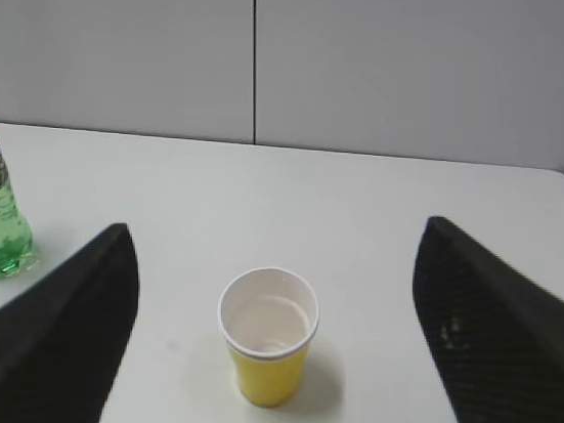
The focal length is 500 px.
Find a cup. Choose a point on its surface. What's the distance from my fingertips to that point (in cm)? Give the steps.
Where the fingertips would meet: at (279, 263), depth ≈ 12.1 cm
Cup: at (267, 341), depth ≈ 40.3 cm
Forward = object depth − fingertip depth = 40.3 − 12.1 = 28.2 cm
Right of the fingertips ≈ -1.2 cm
Down from the fingertips ≈ 12.1 cm
Distance = √(forward² + right² + down²) = √(28.2² + (-1.2)² + 12.1²) = 30.7 cm
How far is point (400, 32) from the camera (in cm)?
53.0
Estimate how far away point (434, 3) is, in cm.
50.7
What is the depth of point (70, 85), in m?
0.624
